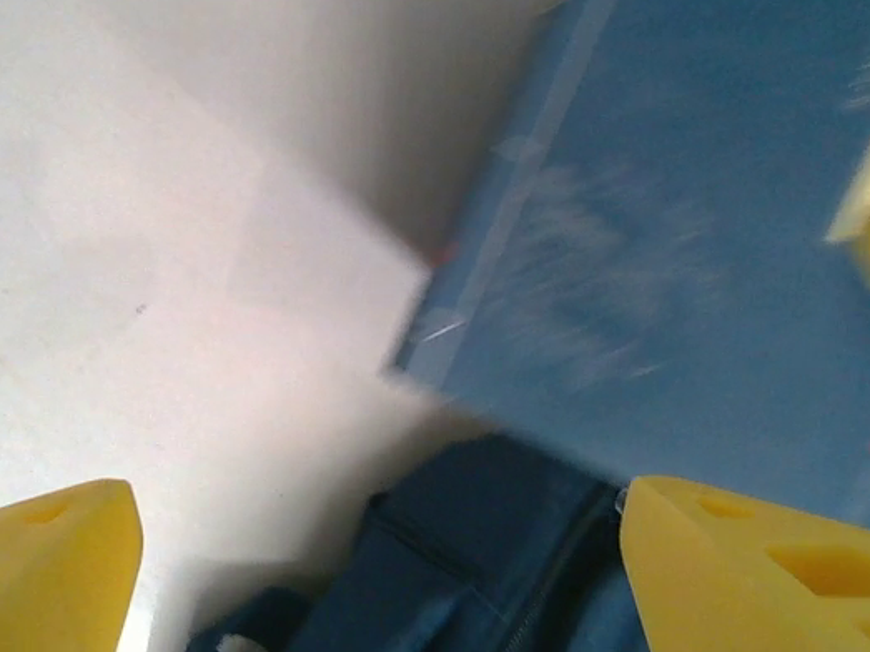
Q: sideways + vertical offset from gripper axis to the navy cover at <669, 203>
Give it in cm. A rough figure will do. Answer in JSON. Use signs: + is right and up.
A: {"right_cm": 7, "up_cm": 1}
Q: How far does the TCP still need to travel forward to reach the level of the navy cover at <669, 203>? Give it in cm. A rough figure will do. Answer in JSON.
A: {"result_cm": 9}
